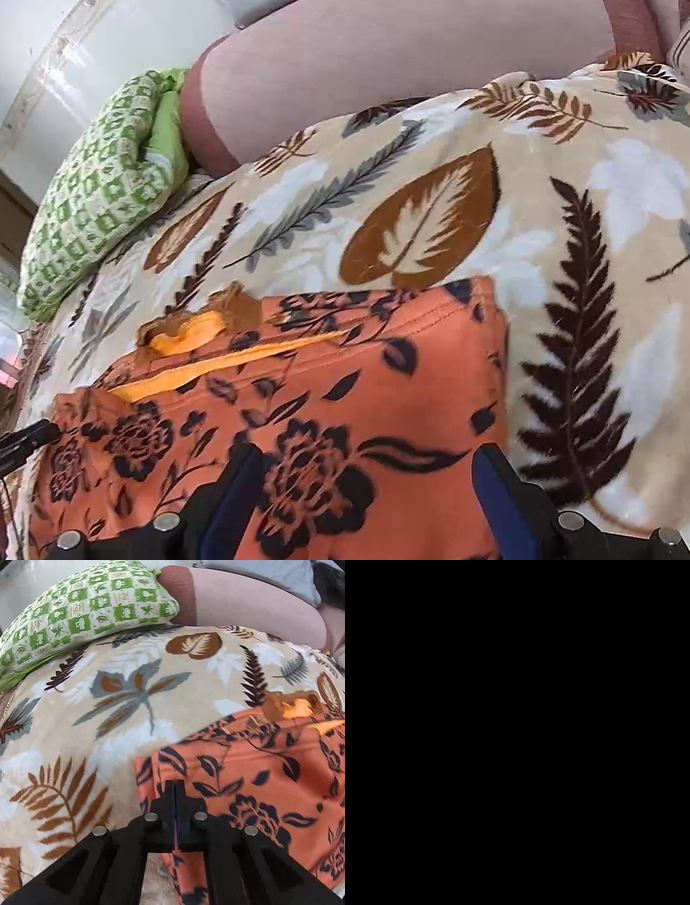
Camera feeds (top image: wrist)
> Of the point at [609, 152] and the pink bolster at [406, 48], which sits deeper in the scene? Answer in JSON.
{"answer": "pink bolster at [406, 48]"}
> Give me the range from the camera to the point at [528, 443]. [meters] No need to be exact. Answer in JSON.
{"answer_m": 0.14}
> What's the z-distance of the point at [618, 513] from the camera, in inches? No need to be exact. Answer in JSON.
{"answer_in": 4}
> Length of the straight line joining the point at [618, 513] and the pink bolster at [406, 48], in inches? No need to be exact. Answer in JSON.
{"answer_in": 20}
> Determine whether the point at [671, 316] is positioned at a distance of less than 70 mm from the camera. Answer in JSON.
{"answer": false}
